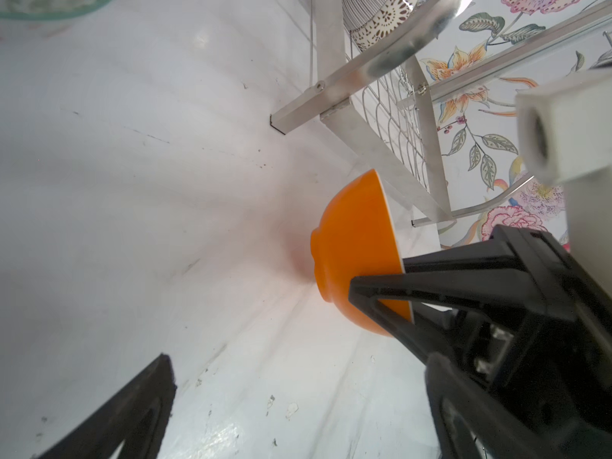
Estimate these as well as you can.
From where the picture was taken, the spot at column 585, row 119 is about 80 millimetres away.
Relative to the camera, the spot at column 235, row 358 sits at a depth of 168 millimetres.
The range from the camera to the spot at column 574, row 445 is 90 millimetres.
Comparing the spot at column 480, row 303 and the orange bowl near column 355, row 246, the smaller distance from the camera belongs to the spot at column 480, row 303.
The camera is separated from the spot at column 316, row 419 by 216 millimetres.
As far as I can tell, the spot at column 500, row 378 is 116 millimetres from the camera.
